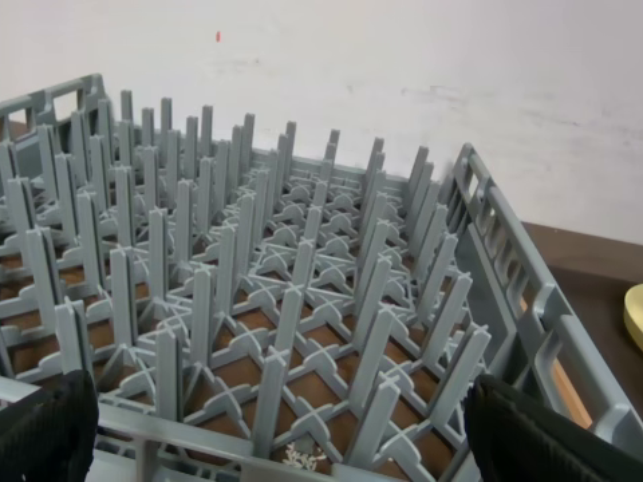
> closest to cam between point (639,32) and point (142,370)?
point (142,370)
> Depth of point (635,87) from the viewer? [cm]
53.2
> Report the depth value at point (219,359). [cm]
29.7
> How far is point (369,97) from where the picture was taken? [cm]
56.0
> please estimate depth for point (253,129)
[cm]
56.6
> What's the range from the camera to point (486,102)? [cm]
55.3
